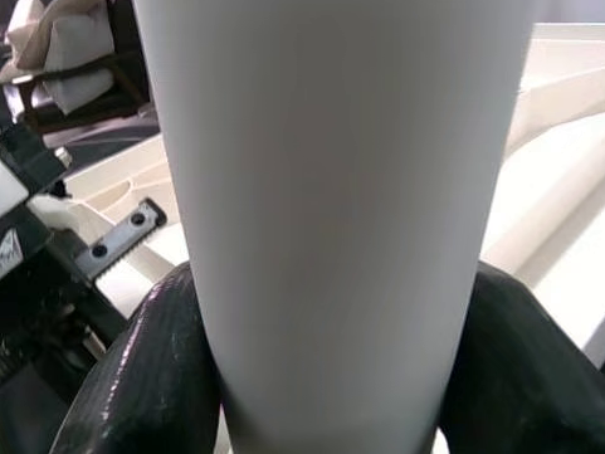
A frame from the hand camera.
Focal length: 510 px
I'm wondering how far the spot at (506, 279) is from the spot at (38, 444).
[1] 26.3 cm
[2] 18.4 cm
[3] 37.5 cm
[2]
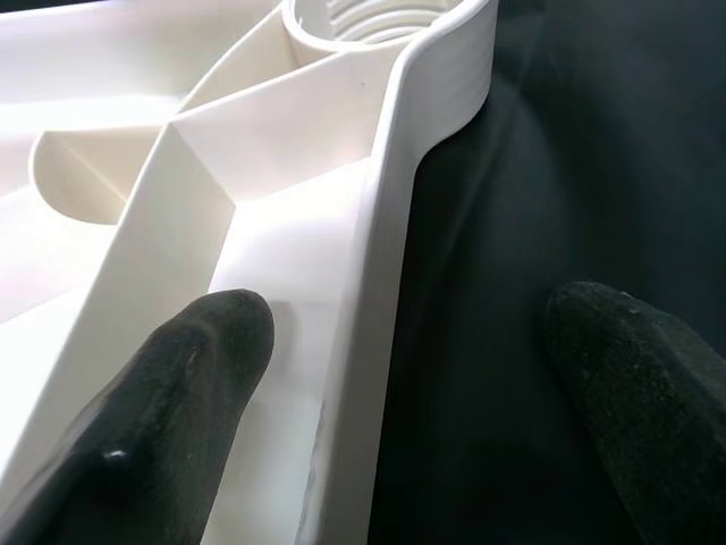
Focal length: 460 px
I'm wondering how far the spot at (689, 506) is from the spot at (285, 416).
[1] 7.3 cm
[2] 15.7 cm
[1]
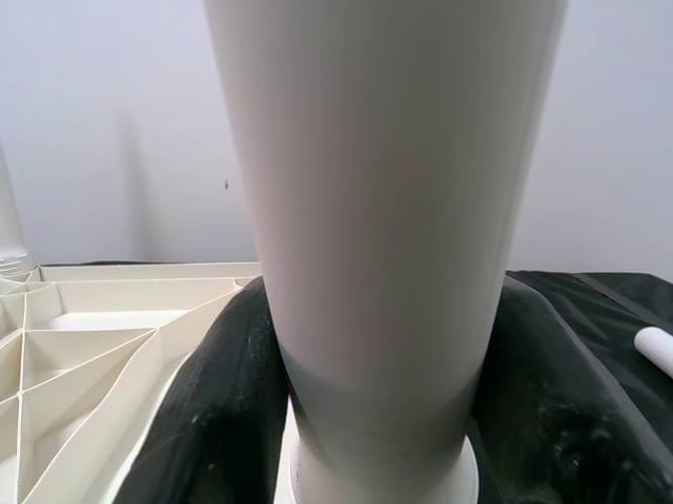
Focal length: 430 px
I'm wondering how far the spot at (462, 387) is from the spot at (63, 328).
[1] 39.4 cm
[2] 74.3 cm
[1]
